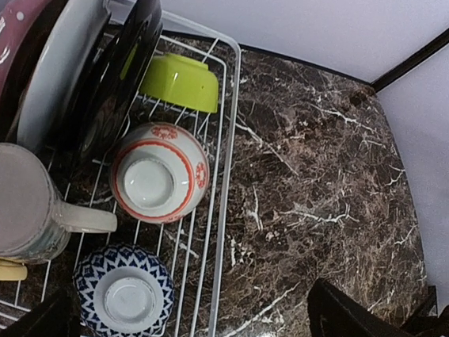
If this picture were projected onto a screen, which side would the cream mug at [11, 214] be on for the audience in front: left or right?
left
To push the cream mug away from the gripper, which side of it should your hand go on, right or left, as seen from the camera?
right
